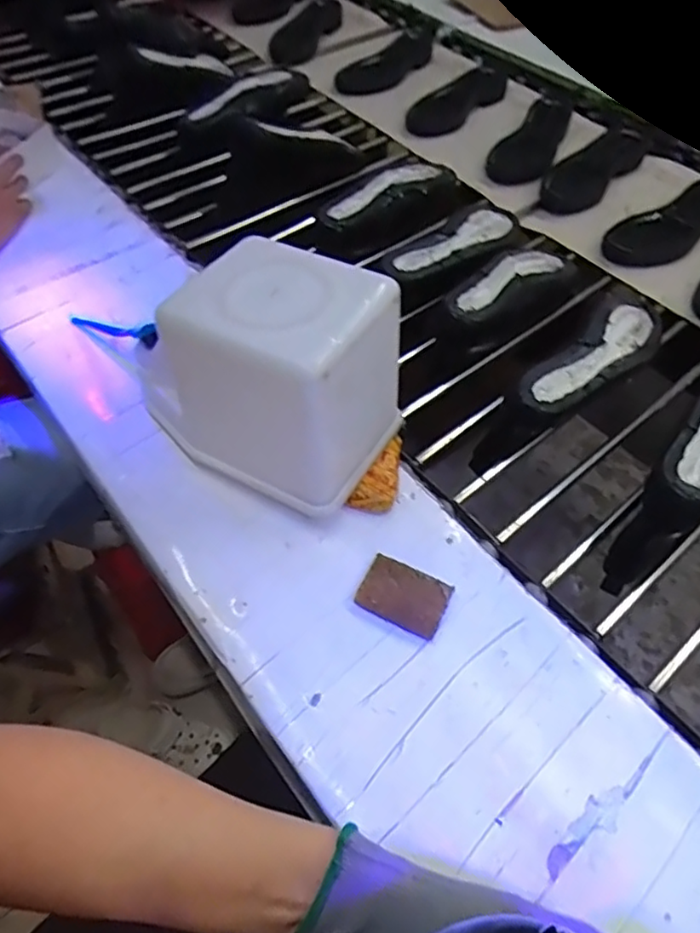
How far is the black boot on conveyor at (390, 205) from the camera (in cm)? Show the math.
Endpoints: (315, 250), (454, 176)
True size ≈ 21.8 cm
Size in the image = √((454 − 315)² + (250 − 176)²) = 157 px
Focal length ≈ 630 px
Distance = focal length × true size ÷ size in the image = 630 × 21.8 ÷ 157 = 87.5 cm
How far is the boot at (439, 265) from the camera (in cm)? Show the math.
Endpoints: (399, 286), (513, 219)
True size ≈ 17.0 cm
Size in the image = √((513 − 399)² + (286 − 219)²) = 132 px
Distance = focal length × true size ÷ size in the image = 630 × 17.0 ÷ 132 = 81.1 cm
